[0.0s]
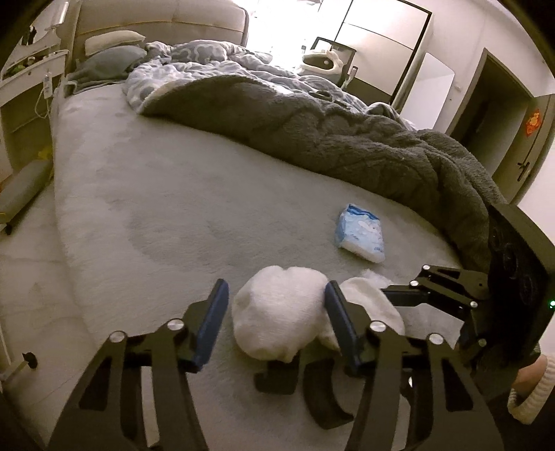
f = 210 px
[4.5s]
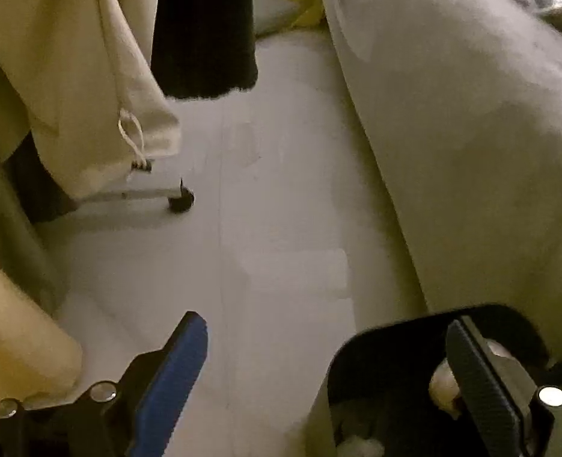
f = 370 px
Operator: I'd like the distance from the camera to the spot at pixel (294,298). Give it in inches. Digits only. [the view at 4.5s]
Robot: 23.7
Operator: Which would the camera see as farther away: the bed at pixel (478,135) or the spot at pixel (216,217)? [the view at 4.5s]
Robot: spot at pixel (216,217)
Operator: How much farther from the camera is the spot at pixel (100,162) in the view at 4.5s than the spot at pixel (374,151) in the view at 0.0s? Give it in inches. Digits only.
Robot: 2.0
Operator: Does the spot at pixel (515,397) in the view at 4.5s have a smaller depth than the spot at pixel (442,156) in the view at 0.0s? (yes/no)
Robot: Yes
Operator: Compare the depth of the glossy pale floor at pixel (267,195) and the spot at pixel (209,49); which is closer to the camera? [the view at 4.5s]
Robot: spot at pixel (209,49)
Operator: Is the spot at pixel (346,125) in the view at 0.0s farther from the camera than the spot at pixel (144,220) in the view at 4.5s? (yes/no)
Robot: No
